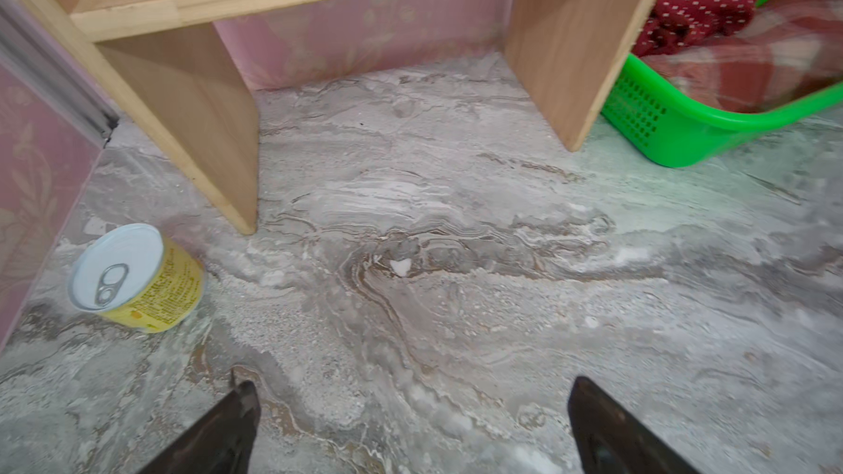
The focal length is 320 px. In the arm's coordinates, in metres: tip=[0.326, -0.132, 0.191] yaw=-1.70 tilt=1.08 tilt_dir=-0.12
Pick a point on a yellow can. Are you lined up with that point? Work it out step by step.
Yellow can: at (138, 280)
Where the gripper would land, going straight down: (421, 428)
Gap right in the picture ≈ -0.227 m
Gap up in the picture ≈ 0.092 m
Picture right, in the arm's axes = (cos(yaw), sin(yaw)) = (cos(-1.70), sin(-1.70)) = (-0.129, -0.992)
Picture up, in the arm's axes = (-sin(yaw), cos(yaw)) = (0.992, -0.129)
Move = gap right · picture right + gap up · picture up = -0.227 · (-0.129, -0.992) + 0.092 · (0.992, -0.129) = (0.121, 0.213) m
Goal = tip + move = (0.326, -0.132) + (0.121, 0.213) = (0.447, 0.081) m
Distance to move = √(0.121² + 0.213²) = 0.245 m
Lined up (within 0.02 m)? 0.245 ≥ 0.02, so no
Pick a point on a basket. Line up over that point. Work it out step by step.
Basket: at (677, 130)
Where the gripper would land, going straight down: (421, 428)
Gap right in the picture ≈ 0.258 m
Gap up in the picture ≈ 0.229 m
Picture right, in the arm's axes = (cos(yaw), sin(yaw)) = (cos(-1.70), sin(-1.70)) = (-0.129, -0.992)
Picture up, in the arm's axes = (-sin(yaw), cos(yaw)) = (0.992, -0.129)
Move = gap right · picture right + gap up · picture up = 0.258 · (-0.129, -0.992) + 0.229 · (0.992, -0.129) = (0.194, -0.285) m
Goal = tip + move = (0.326, -0.132) + (0.194, -0.285) = (0.520, -0.417) m
Distance to move = √(0.194² + (-0.285)²) = 0.345 m
Lined up already (within 0.02 m)? 0.345 ≥ 0.02, so no
